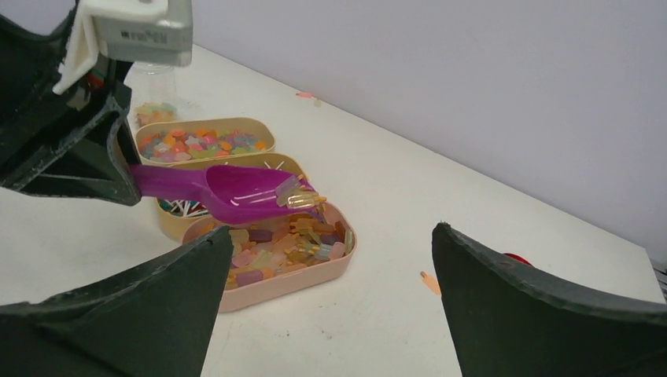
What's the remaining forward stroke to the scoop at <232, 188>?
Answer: About 12.6 cm.
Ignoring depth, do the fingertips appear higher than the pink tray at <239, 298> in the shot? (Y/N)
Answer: Y.
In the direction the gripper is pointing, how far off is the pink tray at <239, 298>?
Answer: About 4.8 cm.
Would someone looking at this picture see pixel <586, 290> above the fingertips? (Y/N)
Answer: N.
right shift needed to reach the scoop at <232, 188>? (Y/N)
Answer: N.
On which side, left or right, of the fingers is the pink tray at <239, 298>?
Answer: Left.
